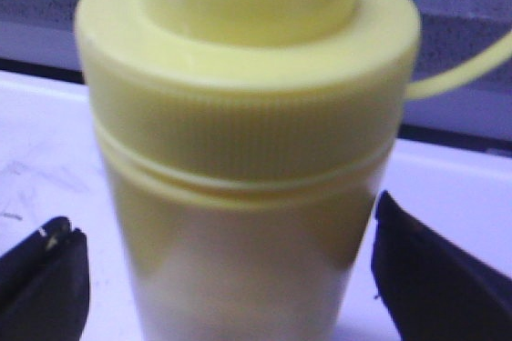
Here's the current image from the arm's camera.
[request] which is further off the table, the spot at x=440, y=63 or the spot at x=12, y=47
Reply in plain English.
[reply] The one that's higher is the spot at x=440, y=63.
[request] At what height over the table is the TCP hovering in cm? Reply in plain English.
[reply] The tool tip's height over the table is 10.2 cm.
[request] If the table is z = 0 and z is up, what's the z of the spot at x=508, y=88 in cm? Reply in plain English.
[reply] Relative to the table, the height of the spot at x=508, y=88 is 5.1 cm.
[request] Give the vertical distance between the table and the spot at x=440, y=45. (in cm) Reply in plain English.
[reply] Measured up from the table, the spot at x=440, y=45 is at 7.5 cm.
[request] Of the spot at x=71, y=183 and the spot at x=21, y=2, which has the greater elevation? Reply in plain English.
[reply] Of the spot at x=71, y=183 and the spot at x=21, y=2, the spot at x=21, y=2 is higher.
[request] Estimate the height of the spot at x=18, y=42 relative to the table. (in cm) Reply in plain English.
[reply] Measured up from the table, the spot at x=18, y=42 is at 2.7 cm.
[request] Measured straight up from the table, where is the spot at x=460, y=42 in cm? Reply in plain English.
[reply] Measured up from the table, the spot at x=460, y=42 is at 7.8 cm.
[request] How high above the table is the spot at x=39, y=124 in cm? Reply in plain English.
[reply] Relative to the table, the height of the spot at x=39, y=124 is 0.0 cm.
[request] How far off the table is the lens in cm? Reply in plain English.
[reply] The lens's height over the table is 19.9 cm.
